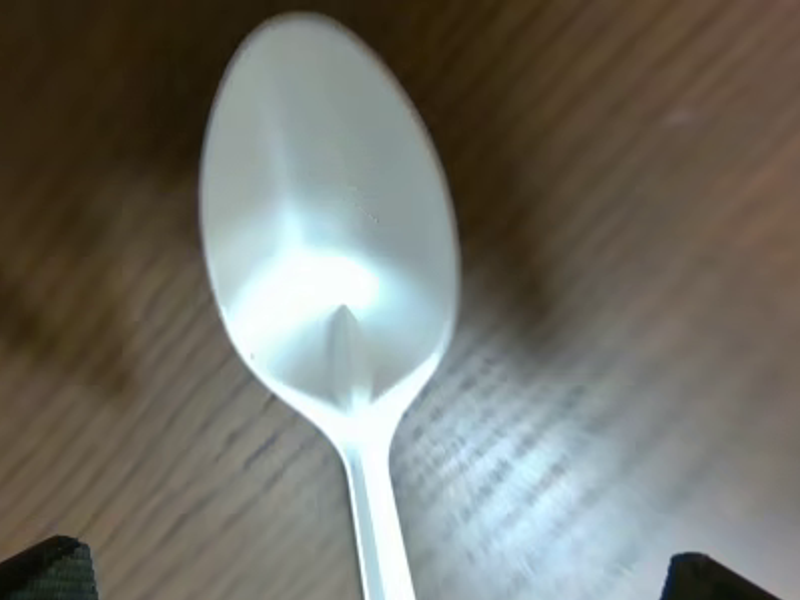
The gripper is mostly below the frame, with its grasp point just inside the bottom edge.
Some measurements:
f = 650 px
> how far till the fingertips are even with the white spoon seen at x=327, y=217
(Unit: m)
about 0.029 metres
